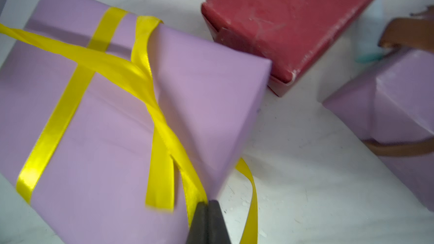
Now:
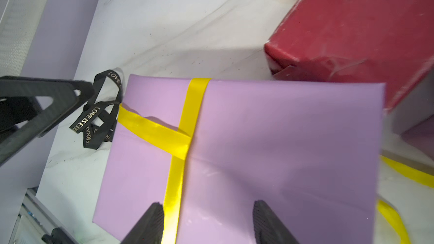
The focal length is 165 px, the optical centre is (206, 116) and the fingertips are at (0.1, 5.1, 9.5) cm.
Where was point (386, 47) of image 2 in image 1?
[301, 15]
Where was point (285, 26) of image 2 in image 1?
out of view
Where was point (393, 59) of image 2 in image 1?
[305, 26]
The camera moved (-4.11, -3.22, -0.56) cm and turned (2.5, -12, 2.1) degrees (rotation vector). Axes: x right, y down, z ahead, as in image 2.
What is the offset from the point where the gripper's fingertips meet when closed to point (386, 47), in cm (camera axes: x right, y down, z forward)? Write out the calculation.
Match in image 1: (301, 15)
Lens distortion: small
Corrected for the turn = (301, 15) rotated by (-2.5, 12, -2.1) degrees = (346, 5)
Disparity in y = 5 - 47 = -42 px
Pixels from centre = 5 - 116 = -111 px
Depth = (focal length * move down - pixels from centre * move ahead) / disparity = (165 * (-3.22) - (-111) * (-0.56)) / (-42) = (-531.3 - 62.16) / (-42) = -593.46 / (-42) = 14.1 cm
Right of the camera ~ 15.5 cm
Down from the camera ~ -5.6 cm
From the fingertips = (right, down, depth) - fingertips = (15.5, -5.6, 14.1) - (0.1, 5.1, 9.5) = (15.4, -10.7, 4.6) cm
Between the fingers? no
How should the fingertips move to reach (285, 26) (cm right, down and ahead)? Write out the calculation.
Match in image 1: out of view, so can't triangulate
Estimated depth ~ 19.2 cm
Right of the camera ~ 9.3 cm
Down from the camera ~ -9.8 cm
From the fingertips = (right, down, depth) - fingertips = (9.3, -9.8, 19.2) - (0.1, 5.1, 9.5) = (9.2, -14.9, 9.7) cm
Between the fingers? no
